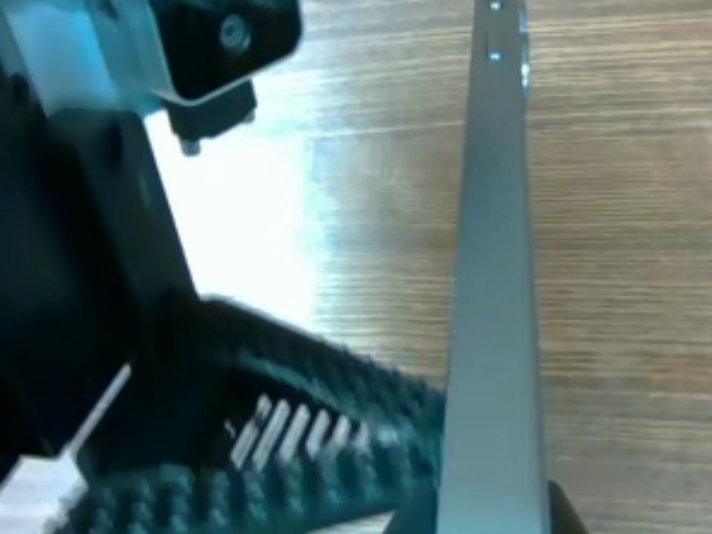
Which object, the spot at [677, 460] or the spot at [51, 150], has more distance to the camera?
=> the spot at [677, 460]
Depth reading at the spot at [78, 273] (inches)?
=> approximately 6.3 inches
Distance, the spot at [696, 6] to the spot at [677, 460] (inches)?
=> approximately 7.4 inches
depth check: the spot at [193, 111] vs the spot at [696, 6], which is farther
=> the spot at [696, 6]
